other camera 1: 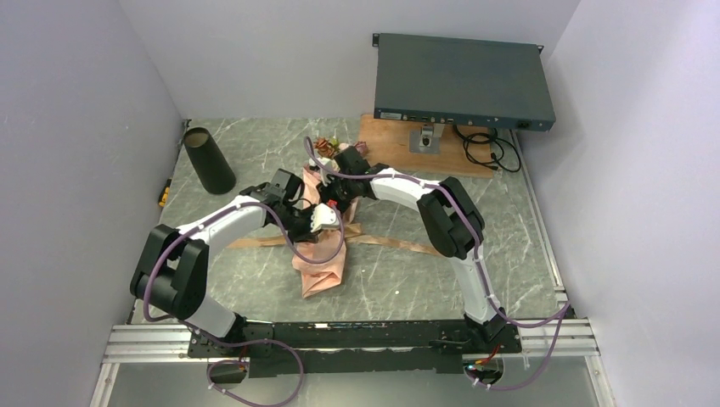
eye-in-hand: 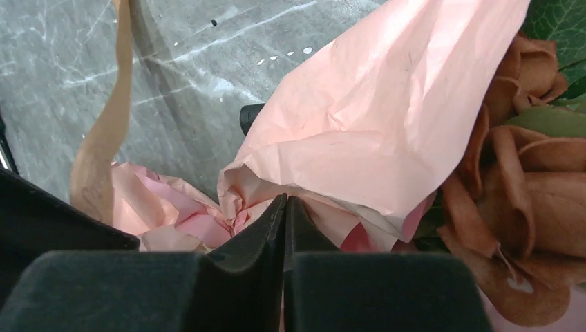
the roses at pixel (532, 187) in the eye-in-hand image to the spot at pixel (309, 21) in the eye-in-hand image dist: 12.6 cm
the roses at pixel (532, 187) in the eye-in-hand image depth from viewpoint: 8.8 cm
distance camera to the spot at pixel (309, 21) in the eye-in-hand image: 15.9 cm
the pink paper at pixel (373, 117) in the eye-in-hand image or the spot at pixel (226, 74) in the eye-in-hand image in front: the pink paper at pixel (373, 117) in the eye-in-hand image
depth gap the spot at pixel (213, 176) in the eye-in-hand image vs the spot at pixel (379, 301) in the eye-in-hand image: 16.8 cm
